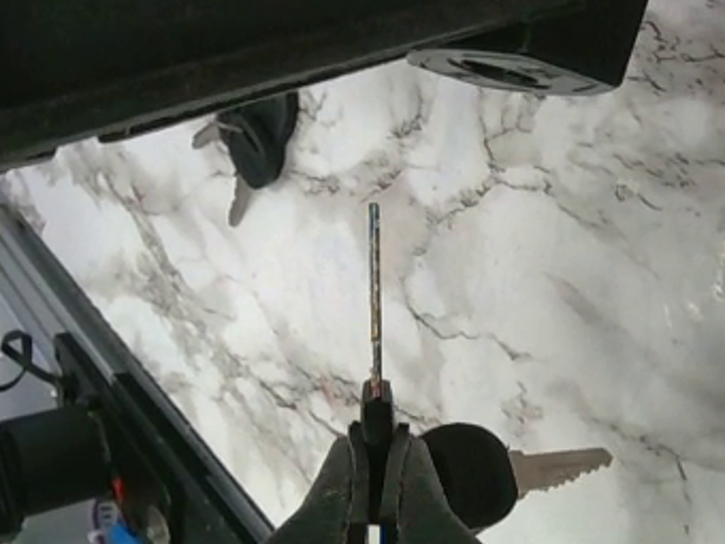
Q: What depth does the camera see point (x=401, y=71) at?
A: 26.2 cm
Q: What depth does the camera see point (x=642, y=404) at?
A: 20.2 cm
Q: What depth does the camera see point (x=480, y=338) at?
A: 24.9 cm
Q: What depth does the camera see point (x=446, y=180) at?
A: 25.2 cm
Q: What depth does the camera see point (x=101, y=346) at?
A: 56.0 cm
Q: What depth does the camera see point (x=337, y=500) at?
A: 10.9 cm
